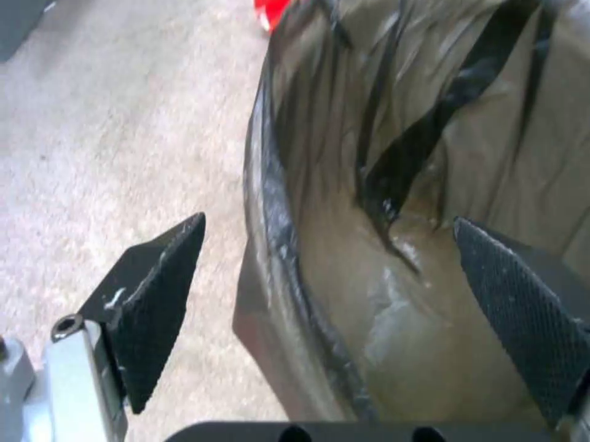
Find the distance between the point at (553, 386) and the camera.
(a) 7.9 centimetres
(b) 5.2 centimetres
(a)
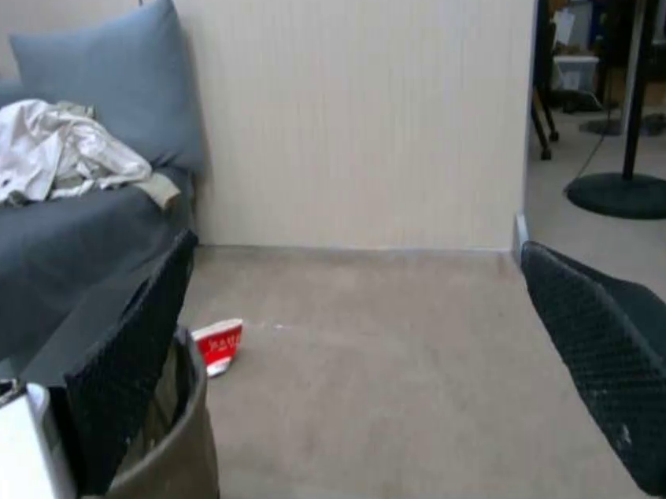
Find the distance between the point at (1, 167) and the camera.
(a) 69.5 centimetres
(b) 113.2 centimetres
(b)
